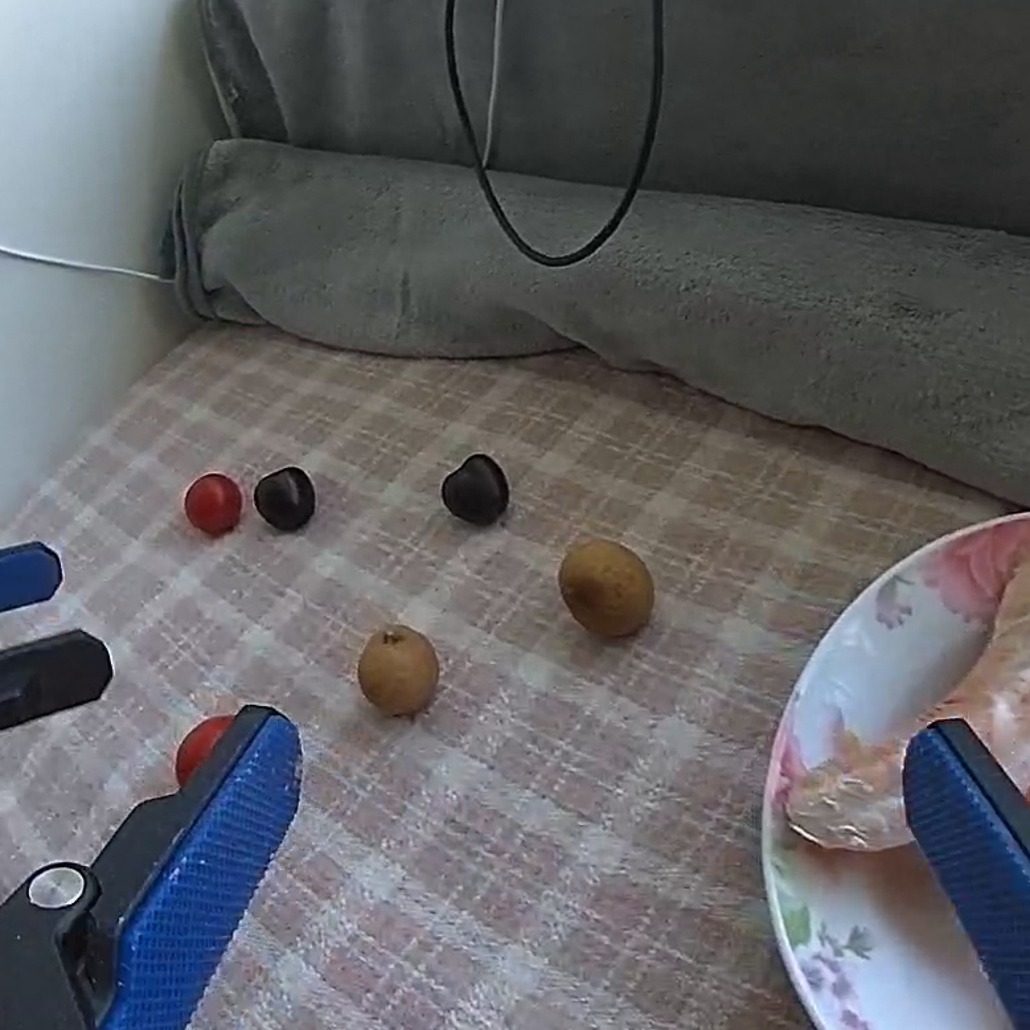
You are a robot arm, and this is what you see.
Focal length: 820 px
When the small red tomato at (209, 503) is moved to the flowered plate at (886, 973), does it go right or left in the photo?
right
So the gripper opens to 2 inches. Is the small brown fruit at (606, 586) too wide for it?
no
Find the small brown fruit at (606, 586) in the image. Is the small red tomato at (209, 503) to the right or left of it?
left
Seen from the camera, does the small brown fruit at (606, 586) have to move closer or farther to get over to the flowered plate at (886, 973)?
closer
The small red tomato at (209, 503) is where the flowered plate at (886, 973) needs to go. Does it have to move closer to the camera or farther from the camera?
farther
To get the small red tomato at (209, 503) onto the flowered plate at (886, 973), is the required image direction down or up?
down
